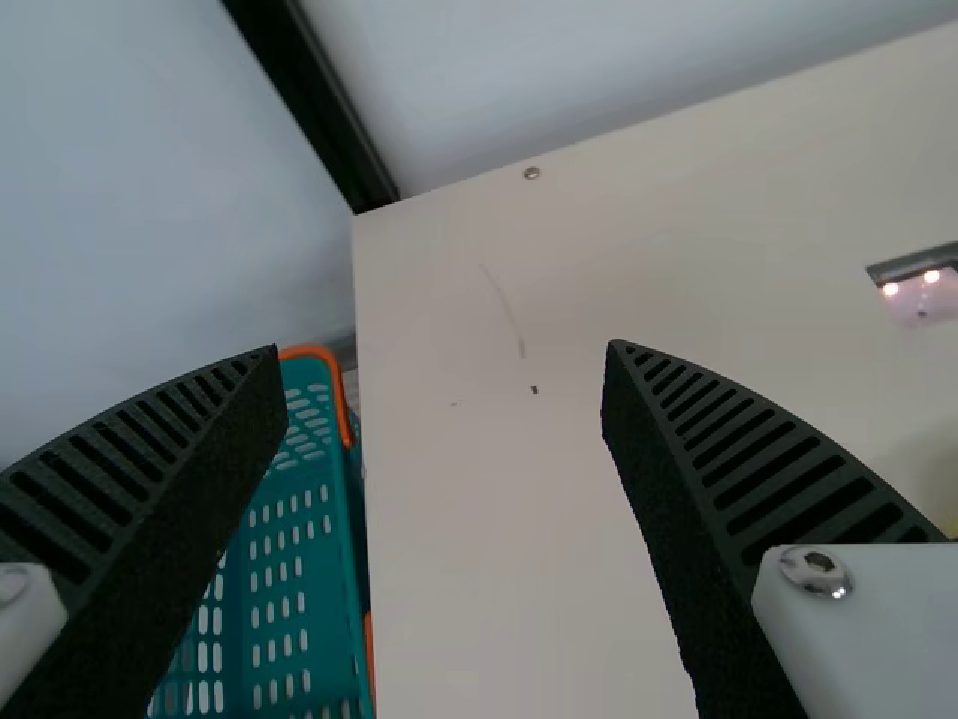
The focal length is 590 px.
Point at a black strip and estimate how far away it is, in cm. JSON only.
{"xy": [277, 33], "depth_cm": 39.8}
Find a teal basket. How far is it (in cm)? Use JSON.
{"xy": [271, 647], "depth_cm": 59.4}
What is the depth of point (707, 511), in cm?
8.2
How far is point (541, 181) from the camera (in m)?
0.503
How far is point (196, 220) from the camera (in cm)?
57.9
